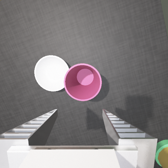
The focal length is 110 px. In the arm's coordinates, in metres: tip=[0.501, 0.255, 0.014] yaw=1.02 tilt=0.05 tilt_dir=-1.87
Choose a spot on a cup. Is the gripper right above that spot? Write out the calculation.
Cup: at (82, 82)
Going straight down, the gripper lands at: (83, 99)
Error right in the picture: about -0.008 m
Error up in the picture: about 0.021 m
Picture right, in the arm's axes = (cos(yaw), sin(yaw)) = (cos(1.02), sin(1.02)) = (0.523, 0.852)
Picture up, in the arm's axes = (-sin(yaw), cos(yaw)) = (-0.852, 0.523)
Move = error right * picture right + error up * picture up = -0.008 * (0.523, 0.852) + 0.021 * (-0.852, 0.523) = (-0.022, 0.004) m
New position = tip + move = (0.501, 0.255) + (-0.022, 0.004) = (0.479, 0.259) m
Length of the move = sqrt((-0.022)^2 + 0.004^2) = 0.022 m
Lined up (within 0.02 m)? 0.022 >= 0.02, so no
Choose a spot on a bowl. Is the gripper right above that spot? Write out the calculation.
Bowl: at (51, 72)
Going straight down, the gripper lands at: (83, 99)
Error right in the picture: about -0.099 m
Error up in the picture: about 0.047 m
Picture right, in the arm's axes = (cos(yaw), sin(yaw)) = (cos(1.02), sin(1.02)) = (0.523, 0.852)
Picture up, in the arm's axes = (-sin(yaw), cos(yaw)) = (-0.852, 0.523)
Move = error right * picture right + error up * picture up = -0.099 * (0.523, 0.852) + 0.047 * (-0.852, 0.523) = (-0.092, -0.060) m
New position = tip + move = (0.501, 0.255) + (-0.092, -0.060) = (0.409, 0.195) m
Length of the move = sqrt((-0.092)^2 + (-0.060)^2) = 0.110 m
Lined up (within 0.02 m)? 0.110 >= 0.02, so no
